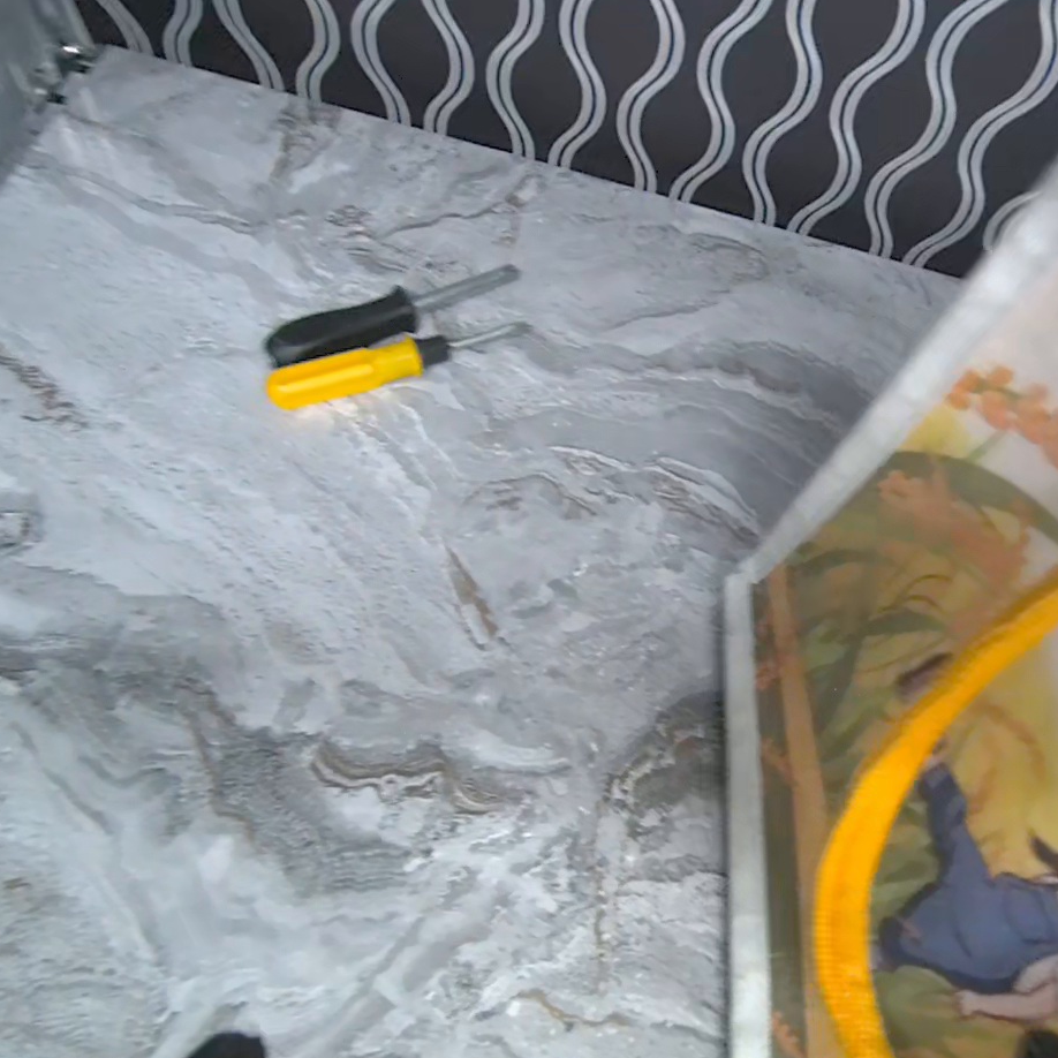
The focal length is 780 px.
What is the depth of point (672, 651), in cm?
36.1
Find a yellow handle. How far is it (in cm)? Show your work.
Position in the image: (345, 373)
Endpoints: (267, 392), (422, 356)
Size in pixels = √((422 - 267)² + (392 - 356)²) = 159 px
Actual size ≈ 7.5 cm
Depth = focal length · actual size / size in pixels = 780 · 7.5 / 159 = 36.8 cm
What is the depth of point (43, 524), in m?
0.34
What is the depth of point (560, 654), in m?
0.35
